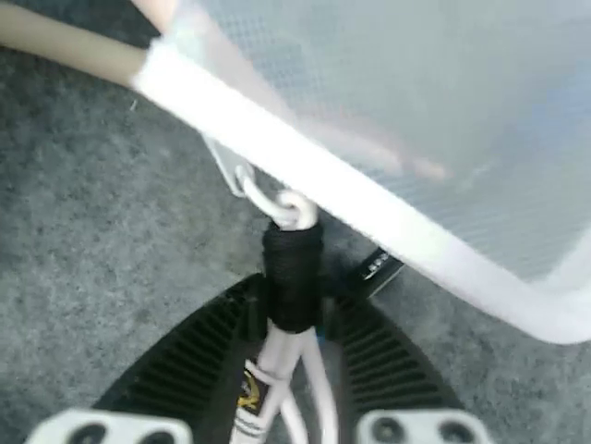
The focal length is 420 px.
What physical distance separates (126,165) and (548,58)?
135 millimetres

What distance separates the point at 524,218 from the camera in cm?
14.2

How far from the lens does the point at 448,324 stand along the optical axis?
15.1cm

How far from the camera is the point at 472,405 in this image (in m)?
0.16

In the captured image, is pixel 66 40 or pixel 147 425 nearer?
pixel 147 425

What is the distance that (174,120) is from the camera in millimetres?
129

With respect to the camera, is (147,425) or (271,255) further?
(271,255)

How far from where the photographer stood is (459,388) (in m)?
0.16

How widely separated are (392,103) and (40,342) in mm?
145

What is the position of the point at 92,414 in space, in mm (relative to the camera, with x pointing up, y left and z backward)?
(-34, 37, -73)

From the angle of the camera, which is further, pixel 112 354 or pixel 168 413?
pixel 112 354

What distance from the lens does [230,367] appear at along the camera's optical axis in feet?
0.31

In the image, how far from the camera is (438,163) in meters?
0.14

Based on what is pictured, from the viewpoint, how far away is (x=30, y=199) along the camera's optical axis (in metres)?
0.13

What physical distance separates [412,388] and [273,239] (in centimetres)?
5.4

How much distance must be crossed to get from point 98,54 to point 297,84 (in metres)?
0.06

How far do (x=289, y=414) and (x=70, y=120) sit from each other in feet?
0.38

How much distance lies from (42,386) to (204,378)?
0.10 meters

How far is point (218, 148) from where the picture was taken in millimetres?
130

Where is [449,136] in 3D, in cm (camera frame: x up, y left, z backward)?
(2.8, -4.7, -13.4)

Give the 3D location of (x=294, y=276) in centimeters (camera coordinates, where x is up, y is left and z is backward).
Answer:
(-1.5, 0.3, -12.0)
